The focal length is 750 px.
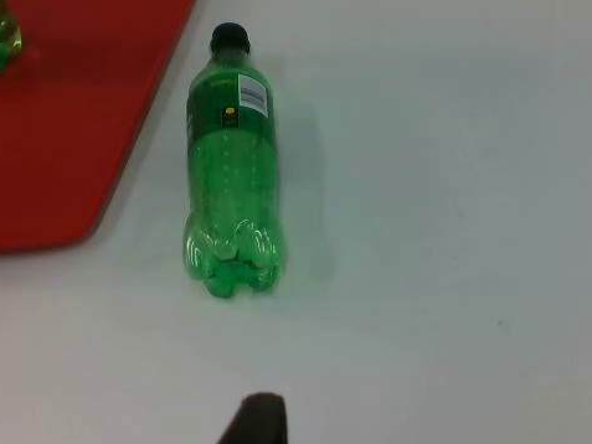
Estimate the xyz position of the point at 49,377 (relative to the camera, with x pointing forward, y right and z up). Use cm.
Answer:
(44.8, -14.4, -9.1)

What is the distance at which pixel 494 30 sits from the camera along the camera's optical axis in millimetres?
643

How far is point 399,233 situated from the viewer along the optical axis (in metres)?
0.50

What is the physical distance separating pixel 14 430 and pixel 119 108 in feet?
0.89

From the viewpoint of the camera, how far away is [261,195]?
47.8cm

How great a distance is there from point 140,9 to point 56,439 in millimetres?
412

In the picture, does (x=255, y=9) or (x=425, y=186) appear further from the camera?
(x=255, y=9)

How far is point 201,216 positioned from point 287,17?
0.27 metres

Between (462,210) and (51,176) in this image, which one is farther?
(51,176)

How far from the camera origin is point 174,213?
528 millimetres

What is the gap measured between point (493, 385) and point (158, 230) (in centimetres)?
24.3

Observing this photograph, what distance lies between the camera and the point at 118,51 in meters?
0.65

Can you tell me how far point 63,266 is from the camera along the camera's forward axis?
0.50 meters

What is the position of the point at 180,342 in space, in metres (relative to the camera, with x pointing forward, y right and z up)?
(0.457, -0.069, -0.073)

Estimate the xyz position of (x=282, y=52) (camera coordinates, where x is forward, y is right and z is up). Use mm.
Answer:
(643, -11, 143)

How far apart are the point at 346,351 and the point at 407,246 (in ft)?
0.29

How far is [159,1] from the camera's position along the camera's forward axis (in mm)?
697

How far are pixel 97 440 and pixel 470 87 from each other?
1.245 ft

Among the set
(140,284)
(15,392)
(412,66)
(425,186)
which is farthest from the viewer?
(412,66)

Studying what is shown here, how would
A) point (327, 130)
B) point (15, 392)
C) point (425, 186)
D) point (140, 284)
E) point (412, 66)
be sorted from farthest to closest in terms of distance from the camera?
point (412, 66)
point (327, 130)
point (425, 186)
point (140, 284)
point (15, 392)

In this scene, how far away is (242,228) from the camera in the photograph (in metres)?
0.47

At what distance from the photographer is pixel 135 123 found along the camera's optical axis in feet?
1.92

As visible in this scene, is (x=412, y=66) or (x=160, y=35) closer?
(x=412, y=66)
